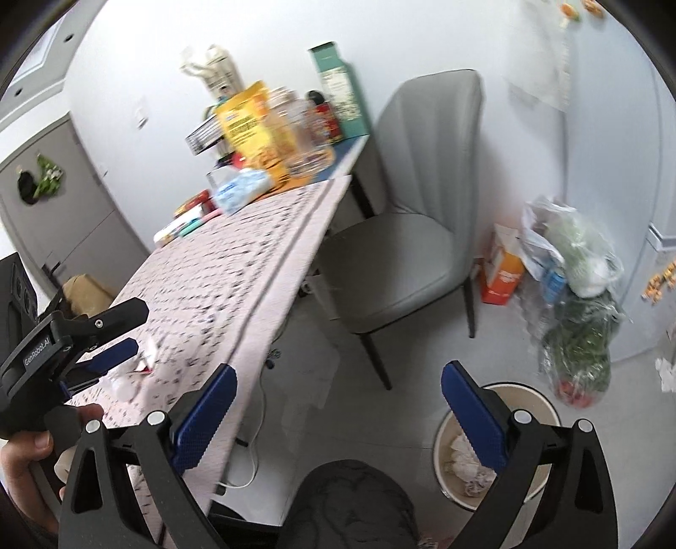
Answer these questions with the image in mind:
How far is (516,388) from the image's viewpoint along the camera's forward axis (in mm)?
365

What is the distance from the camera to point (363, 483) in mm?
276

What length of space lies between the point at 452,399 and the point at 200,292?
347 mm

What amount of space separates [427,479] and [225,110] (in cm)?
128.4

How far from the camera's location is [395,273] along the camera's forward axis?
670mm

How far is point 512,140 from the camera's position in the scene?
64.9 cm

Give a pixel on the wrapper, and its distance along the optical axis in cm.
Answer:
(148, 359), 26.9 cm

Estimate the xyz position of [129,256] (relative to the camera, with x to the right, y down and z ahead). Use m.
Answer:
(-1.651, -0.259, 1.546)

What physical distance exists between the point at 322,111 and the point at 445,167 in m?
0.41

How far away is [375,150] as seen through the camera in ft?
2.66

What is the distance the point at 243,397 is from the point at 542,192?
1.14 metres

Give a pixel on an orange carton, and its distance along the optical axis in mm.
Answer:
(503, 270), 822 mm

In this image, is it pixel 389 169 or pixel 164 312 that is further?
pixel 389 169

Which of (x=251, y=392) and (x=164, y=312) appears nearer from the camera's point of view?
(x=251, y=392)

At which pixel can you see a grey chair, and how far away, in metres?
(406, 254), 0.708 metres

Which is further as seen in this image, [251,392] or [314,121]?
[314,121]

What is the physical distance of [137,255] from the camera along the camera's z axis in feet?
5.32

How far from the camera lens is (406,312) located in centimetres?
61.2

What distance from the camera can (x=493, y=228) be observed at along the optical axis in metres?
0.91

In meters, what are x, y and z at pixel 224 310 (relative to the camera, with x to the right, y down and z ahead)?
(-0.133, 0.024, 0.282)
